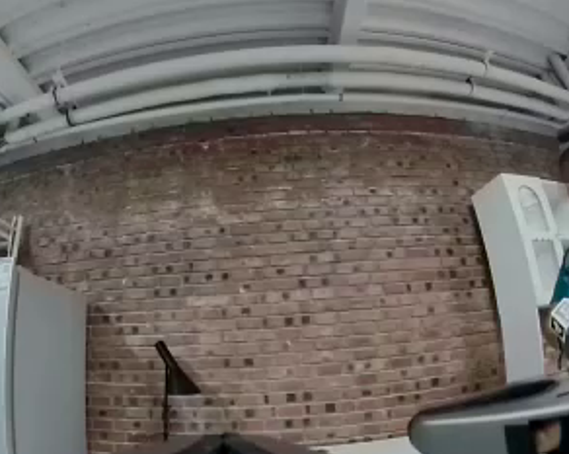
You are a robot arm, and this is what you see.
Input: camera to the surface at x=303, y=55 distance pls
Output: 1.43 meters
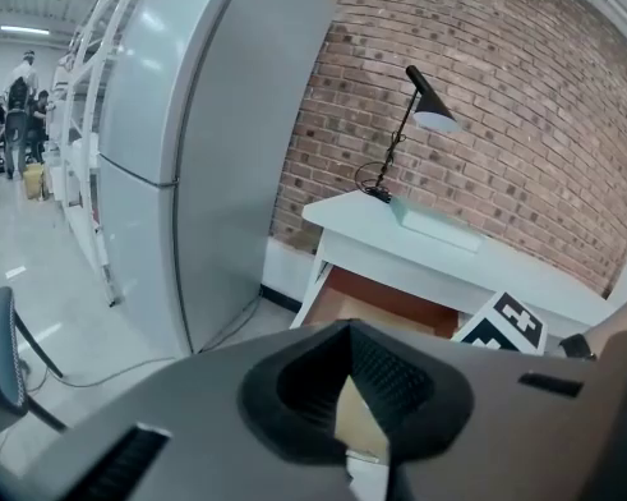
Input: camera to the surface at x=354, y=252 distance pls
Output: 0.30 meters
